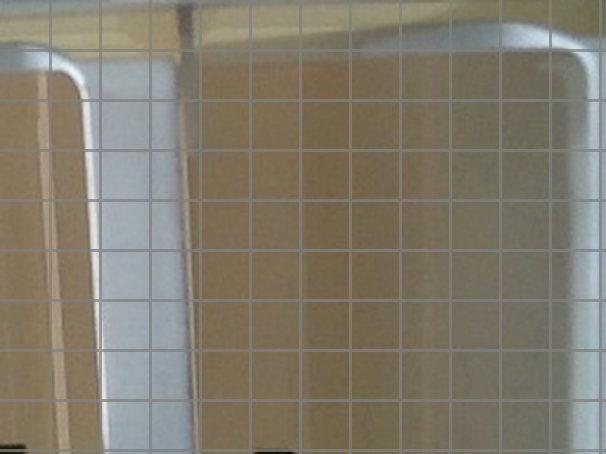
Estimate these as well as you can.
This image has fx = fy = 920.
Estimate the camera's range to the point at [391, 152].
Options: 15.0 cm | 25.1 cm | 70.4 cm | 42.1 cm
25.1 cm
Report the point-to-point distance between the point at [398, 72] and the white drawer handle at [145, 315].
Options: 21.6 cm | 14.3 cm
14.3 cm
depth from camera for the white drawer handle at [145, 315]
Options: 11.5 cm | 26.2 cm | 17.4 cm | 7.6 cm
11.5 cm
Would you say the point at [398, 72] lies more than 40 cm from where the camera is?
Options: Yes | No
No
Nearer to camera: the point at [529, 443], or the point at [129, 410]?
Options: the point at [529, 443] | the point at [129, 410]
the point at [129, 410]
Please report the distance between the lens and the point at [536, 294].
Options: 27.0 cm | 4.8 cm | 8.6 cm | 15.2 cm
15.2 cm
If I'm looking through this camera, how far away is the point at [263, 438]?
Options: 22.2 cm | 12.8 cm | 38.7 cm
38.7 cm
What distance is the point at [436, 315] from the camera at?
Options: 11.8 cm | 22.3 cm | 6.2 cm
22.3 cm
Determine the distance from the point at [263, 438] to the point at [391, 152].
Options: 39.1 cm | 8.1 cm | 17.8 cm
17.8 cm
